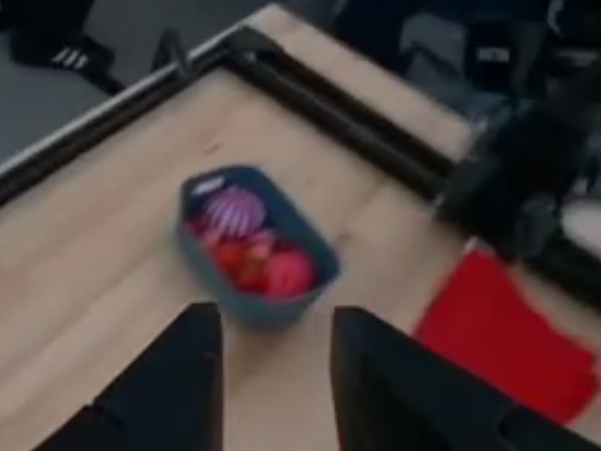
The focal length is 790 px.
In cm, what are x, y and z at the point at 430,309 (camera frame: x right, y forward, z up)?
(12.5, 80.1, -8.3)

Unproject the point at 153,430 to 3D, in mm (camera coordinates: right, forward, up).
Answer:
(-13, 68, -18)

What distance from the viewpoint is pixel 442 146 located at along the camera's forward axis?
989 millimetres

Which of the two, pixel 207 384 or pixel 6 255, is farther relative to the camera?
pixel 6 255

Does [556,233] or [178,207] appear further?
[556,233]

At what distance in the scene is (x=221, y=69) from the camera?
3.141ft

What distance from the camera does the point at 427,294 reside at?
823 millimetres

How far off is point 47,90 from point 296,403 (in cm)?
164.1

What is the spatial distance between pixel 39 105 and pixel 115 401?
209.0 centimetres

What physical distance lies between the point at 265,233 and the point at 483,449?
68.9 centimetres

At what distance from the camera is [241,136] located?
88.5 centimetres

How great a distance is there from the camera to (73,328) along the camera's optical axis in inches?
25.08

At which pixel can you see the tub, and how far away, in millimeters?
(255,248), 725 millimeters

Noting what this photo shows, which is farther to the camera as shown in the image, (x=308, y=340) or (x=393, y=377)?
(x=308, y=340)

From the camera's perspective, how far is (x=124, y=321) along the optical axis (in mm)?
660

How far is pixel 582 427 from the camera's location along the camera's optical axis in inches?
30.57

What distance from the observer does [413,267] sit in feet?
2.759
